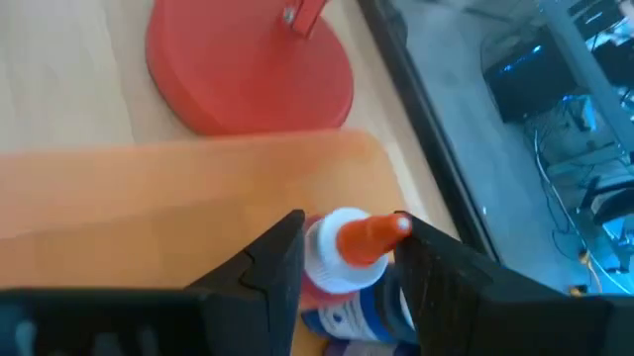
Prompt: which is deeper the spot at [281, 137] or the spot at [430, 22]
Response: The spot at [430, 22].

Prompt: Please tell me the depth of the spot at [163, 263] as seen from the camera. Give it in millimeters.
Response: 164 millimetres.

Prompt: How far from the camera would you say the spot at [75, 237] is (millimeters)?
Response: 149 millimetres.

